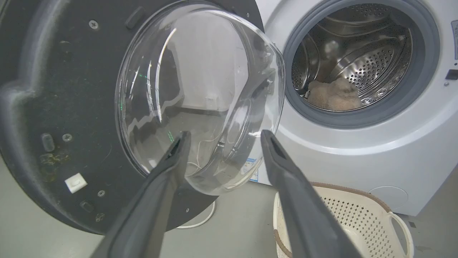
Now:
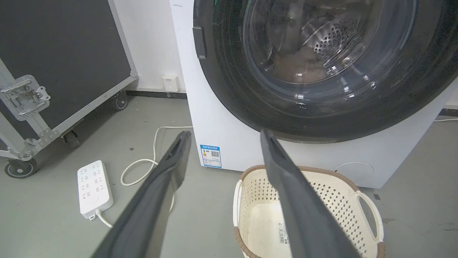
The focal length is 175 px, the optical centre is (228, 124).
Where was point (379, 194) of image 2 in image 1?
[415, 222]
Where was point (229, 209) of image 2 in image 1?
[264, 219]
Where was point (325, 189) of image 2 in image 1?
[358, 209]
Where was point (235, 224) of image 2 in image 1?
[275, 227]
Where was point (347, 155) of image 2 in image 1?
[381, 178]
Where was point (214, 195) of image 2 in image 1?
[250, 205]
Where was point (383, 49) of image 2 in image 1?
[412, 85]
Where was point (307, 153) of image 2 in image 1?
[341, 174]
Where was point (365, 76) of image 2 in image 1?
[396, 107]
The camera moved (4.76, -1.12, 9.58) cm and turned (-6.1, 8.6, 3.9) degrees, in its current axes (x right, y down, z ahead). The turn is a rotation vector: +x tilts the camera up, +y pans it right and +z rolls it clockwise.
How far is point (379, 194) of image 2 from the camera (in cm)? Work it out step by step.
Same point in image 1: (415, 222)
Lens distortion: too large to triangulate
Depth ≈ 57.1 cm
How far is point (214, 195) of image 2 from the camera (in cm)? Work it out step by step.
Same point in image 1: (250, 205)
Lens distortion: small
Without the rotation = (250, 205) rotated by (6.1, -8.6, -3.9) degrees = (228, 182)
Parallax in x = 228 - 214 = 14 px
Pixels from centre = 228 - 228 = 0 px
Depth = (focal length × move right - pixels from centre × move ahead) / parallax = (175 × 4.76 - 0 × 9.58) / 14 = (833 - 0) / 14 = 833 / 14 = 59.5 cm
